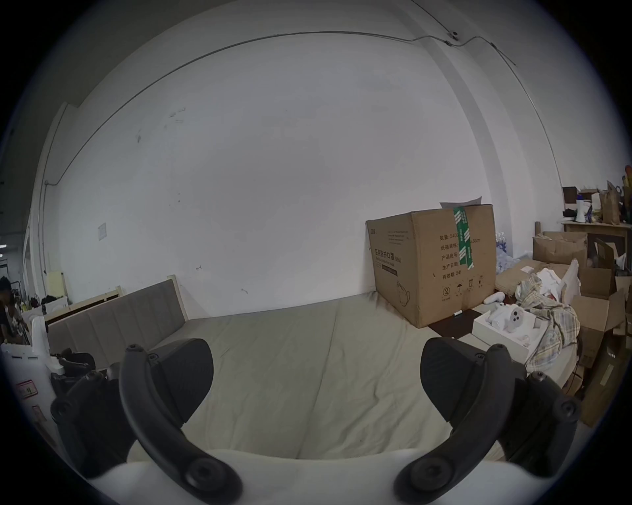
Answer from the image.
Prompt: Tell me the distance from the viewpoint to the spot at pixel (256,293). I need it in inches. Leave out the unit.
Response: 49.7

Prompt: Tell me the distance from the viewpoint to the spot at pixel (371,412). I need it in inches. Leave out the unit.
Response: 13.8

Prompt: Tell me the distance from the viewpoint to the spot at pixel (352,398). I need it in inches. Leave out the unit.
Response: 16.4

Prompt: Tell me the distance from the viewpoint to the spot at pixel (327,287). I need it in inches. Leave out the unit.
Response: 50.4

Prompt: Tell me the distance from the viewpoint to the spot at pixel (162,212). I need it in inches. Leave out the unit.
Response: 45.5

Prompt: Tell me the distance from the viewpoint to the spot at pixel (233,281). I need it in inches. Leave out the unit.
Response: 49.1

